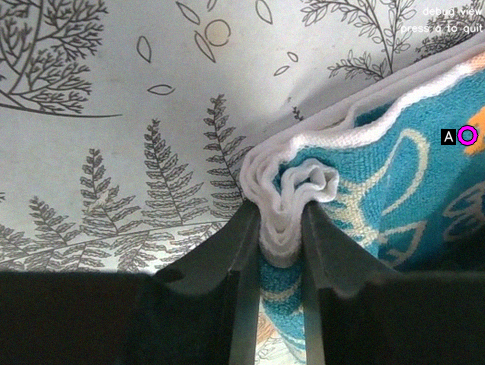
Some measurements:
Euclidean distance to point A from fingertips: 85 millimeters.
